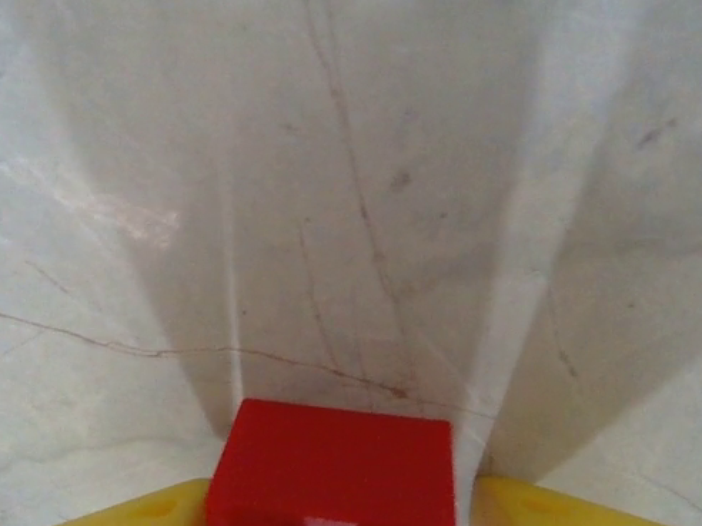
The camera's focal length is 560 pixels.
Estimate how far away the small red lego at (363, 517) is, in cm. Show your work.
Actual span: about 3.1 cm
Opposite edges: (207, 517), (455, 517)
Apparent span = 455 - 207 = 248 px
Distance from the camera = focal length * actual span / apparent span = 560 * 3.1 / 248 = 7.0 cm
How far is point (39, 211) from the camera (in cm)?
7.2
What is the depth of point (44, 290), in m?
0.079
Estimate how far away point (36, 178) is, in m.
0.070
